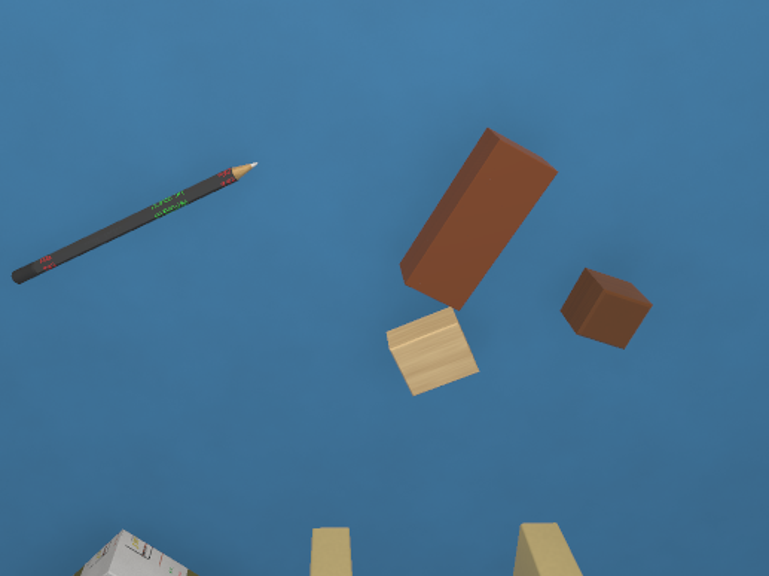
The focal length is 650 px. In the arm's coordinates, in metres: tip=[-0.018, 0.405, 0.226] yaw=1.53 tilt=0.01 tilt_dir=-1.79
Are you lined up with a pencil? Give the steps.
Pencil: at (131, 222)
Going straight down, the gripper lands at: (364, 203)
Error right in the picture ≈ -0.115 m
Error up in the picture ≈ -0.005 m
Picture right, in the arm's axes = (cos(yaw), sin(yaw)) = (cos(1.53), sin(1.53)) = (0.041, 0.999)
Picture up, in the arm's axes = (-sin(yaw), cos(yaw)) = (-0.999, 0.041)
Move = error right × picture right + error up × picture up = -0.115 × (0.041, 0.999) + (-0.005) × (-0.999, 0.041) = (0.000, -0.115) m
New position = tip + move = (-0.018, 0.405) + (0.000, -0.115) = (-0.018, 0.290) m
Distance to move = √(0.000² + (-0.115)²) = 0.115 m
Lined up (within 0.02 m)? 0.115 ≥ 0.02, so no
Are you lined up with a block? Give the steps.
Block: at (475, 219)
Going straight down, the gripper lands at: (364, 203)
Error right in the picture ≈ 0.049 m
Error up in the picture ≈ -0.001 m
Picture right, in the arm's axes = (cos(yaw), sin(yaw)) = (cos(1.53), sin(1.53)) = (0.041, 0.999)
Picture up, in the arm's axes = (-sin(yaw), cos(yaw)) = (-0.999, 0.041)
Move = error right × picture right + error up × picture up = 0.049 × (0.041, 0.999) + (-0.001) × (-0.999, 0.041) = (0.003, 0.049) m
New position = tip + move = (-0.018, 0.405) + (0.003, 0.049) = (-0.015, 0.454) m
Distance to move = √(0.003² + 0.049²) = 0.049 m
Lined up (within 0.02 m)? 0.049 ≥ 0.02, so no
